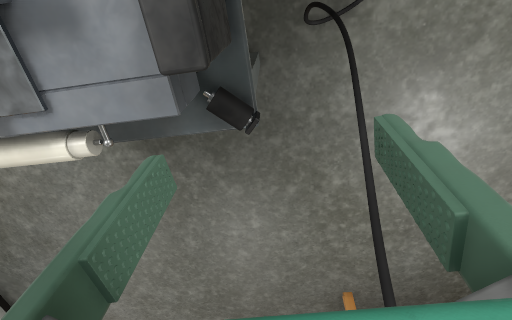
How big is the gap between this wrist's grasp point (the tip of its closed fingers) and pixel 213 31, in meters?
0.350

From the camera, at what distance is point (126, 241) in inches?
4.30

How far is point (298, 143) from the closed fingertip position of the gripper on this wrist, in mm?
1259

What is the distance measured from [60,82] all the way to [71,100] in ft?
0.103

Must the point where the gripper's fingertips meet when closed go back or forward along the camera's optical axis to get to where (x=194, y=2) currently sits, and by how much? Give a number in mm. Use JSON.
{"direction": "forward", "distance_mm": 194}

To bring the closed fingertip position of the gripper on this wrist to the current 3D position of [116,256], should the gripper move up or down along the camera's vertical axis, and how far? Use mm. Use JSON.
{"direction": "down", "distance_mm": 37}

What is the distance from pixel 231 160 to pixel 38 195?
1.158 meters

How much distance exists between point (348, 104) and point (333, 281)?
46.44 inches

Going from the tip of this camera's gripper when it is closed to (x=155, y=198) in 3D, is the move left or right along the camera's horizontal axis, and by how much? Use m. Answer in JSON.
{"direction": "left", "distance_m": 0.052}

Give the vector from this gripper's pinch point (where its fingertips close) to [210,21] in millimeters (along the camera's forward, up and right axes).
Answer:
(272, 200, -72)

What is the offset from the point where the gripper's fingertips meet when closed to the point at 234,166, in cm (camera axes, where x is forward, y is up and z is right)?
(132.6, -3.6, -11.6)

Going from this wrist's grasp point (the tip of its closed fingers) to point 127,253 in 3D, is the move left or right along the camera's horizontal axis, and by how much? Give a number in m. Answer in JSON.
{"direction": "left", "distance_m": 0.054}

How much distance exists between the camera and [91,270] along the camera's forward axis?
0.091m

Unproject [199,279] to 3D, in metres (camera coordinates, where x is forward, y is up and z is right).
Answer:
(1.919, -0.799, -0.378)

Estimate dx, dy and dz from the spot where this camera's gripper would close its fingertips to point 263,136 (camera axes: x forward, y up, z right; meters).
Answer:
(1.234, 0.111, 0.031)

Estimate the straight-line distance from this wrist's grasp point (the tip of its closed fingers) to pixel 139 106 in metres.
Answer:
0.401

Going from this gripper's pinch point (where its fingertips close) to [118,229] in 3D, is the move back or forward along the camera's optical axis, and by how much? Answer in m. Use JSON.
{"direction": "back", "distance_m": 0.040}

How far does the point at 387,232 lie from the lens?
5.323 feet

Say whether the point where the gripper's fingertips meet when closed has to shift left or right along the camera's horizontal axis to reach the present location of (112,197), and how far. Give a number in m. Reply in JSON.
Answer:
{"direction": "left", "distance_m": 0.064}

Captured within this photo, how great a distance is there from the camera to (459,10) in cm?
107.8
